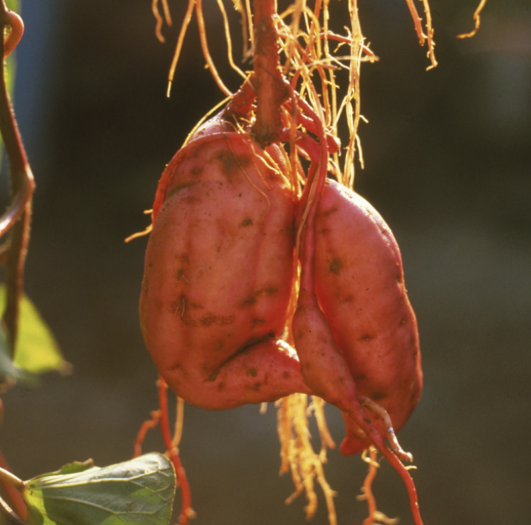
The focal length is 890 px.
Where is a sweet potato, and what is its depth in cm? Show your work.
Location: (222, 272)
Endpoints: (222, 121), (222, 407)
Size in pixels = 407 − 121 = 286 px
Actual size ≈ 14.0 cm
Distance = focal length × actual size / size in pixels = 890 × 14.0 / 286 = 43.6 cm
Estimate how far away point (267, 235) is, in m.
0.428
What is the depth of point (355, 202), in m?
0.433
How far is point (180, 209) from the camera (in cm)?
42.5
